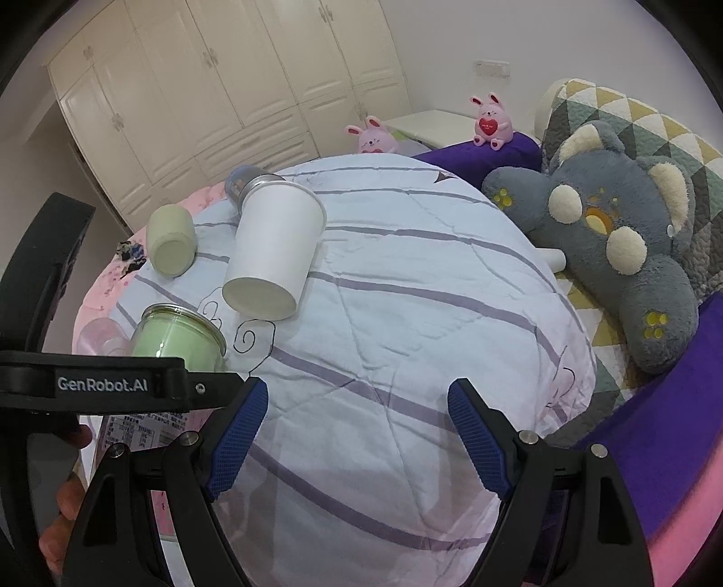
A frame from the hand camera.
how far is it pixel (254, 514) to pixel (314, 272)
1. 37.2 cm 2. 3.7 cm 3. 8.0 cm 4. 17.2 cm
4

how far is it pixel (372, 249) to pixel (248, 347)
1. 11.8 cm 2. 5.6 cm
1

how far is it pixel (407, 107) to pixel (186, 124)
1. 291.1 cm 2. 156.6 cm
2

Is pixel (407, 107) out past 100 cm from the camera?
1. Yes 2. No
1

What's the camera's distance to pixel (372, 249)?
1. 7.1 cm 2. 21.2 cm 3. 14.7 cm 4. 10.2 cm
2

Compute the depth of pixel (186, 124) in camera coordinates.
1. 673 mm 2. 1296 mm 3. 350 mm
2

